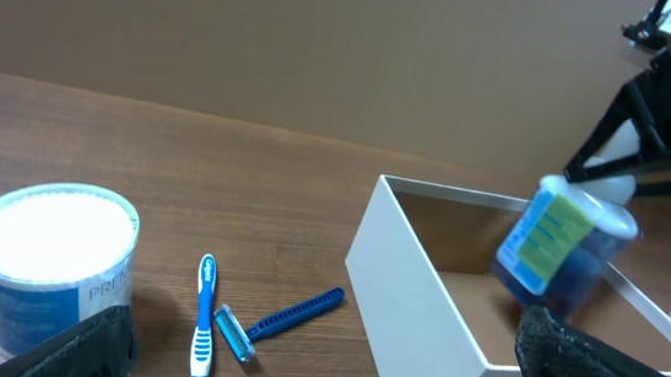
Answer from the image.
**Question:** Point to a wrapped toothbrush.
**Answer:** The camera can't see the wrapped toothbrush from here.

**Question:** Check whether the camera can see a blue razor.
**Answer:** yes

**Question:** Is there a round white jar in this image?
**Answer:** yes

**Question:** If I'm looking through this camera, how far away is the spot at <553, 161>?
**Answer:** 75.2 cm

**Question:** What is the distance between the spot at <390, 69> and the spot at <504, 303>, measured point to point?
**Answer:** 36.3 cm

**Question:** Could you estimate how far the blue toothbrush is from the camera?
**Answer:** 27.3 cm

